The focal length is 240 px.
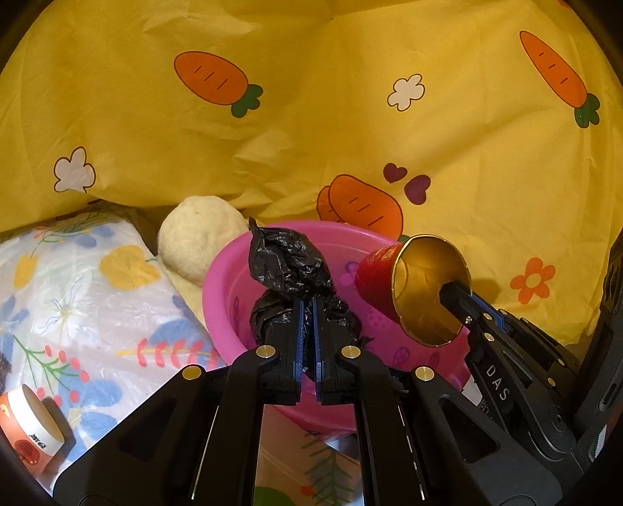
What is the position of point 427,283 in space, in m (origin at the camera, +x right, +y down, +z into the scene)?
(0.092, 0.027, 0.165)

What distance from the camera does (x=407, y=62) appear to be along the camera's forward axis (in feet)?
0.84

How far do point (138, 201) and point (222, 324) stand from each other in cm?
28.2

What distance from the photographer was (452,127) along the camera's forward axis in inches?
10.18

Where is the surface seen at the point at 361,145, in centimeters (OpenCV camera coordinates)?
(8.4, -16.2, 34.4)

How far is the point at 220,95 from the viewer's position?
1.029 ft

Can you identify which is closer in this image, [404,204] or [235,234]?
[235,234]

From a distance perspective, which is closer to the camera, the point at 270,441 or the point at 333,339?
the point at 333,339

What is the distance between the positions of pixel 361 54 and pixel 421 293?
387 millimetres

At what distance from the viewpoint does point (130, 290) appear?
0.643 ft

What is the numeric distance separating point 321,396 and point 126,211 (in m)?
0.39

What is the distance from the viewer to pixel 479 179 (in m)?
0.27

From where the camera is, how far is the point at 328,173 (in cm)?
39.4

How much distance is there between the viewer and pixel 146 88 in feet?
0.73

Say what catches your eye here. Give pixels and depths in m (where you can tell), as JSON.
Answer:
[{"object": "cup", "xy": [425, 288], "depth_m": 0.166}, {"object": "pink plastic basin", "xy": [226, 280], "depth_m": 0.181}, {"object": "yellow carrot-print cloth", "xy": [312, 117], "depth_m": 0.389}, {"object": "floral plastic pack", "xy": [78, 296]}, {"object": "crumpled black plastic bag", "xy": [288, 265], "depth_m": 0.124}, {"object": "cream plush ball", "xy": [199, 238], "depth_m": 0.284}]

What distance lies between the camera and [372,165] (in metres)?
0.34

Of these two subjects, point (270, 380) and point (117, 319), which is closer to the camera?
point (270, 380)

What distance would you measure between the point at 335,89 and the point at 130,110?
33.3 centimetres
